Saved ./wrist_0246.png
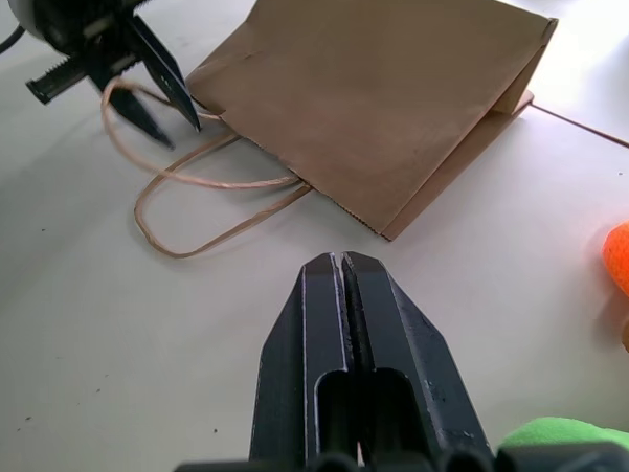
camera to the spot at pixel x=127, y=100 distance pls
about 0.261 metres
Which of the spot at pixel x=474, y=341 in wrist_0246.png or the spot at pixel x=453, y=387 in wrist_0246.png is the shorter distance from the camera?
the spot at pixel x=453, y=387 in wrist_0246.png
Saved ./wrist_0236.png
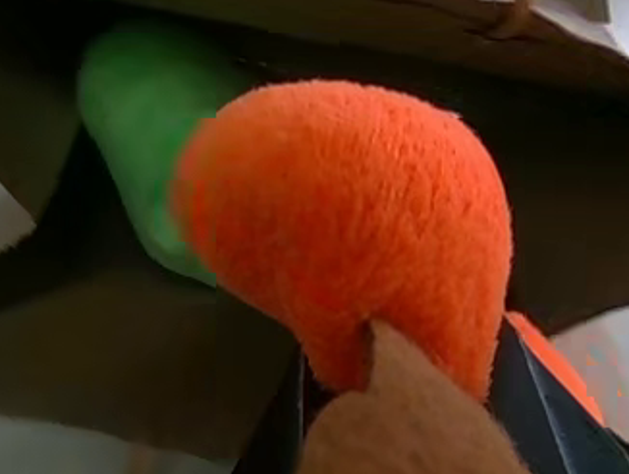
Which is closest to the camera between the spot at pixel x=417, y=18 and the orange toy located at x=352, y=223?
the orange toy located at x=352, y=223
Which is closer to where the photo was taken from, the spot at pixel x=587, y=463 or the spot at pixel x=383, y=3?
the spot at pixel x=587, y=463
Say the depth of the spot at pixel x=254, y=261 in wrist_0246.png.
about 0.234 metres
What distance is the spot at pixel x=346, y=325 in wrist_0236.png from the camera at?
about 0.074 metres
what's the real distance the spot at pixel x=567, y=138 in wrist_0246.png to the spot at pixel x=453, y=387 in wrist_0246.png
about 0.279 metres
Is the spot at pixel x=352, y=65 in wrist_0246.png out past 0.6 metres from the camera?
no
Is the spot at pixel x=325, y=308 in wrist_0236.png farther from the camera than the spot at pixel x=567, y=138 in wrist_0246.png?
no
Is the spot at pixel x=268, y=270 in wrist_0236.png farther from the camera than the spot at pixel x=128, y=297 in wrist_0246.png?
no
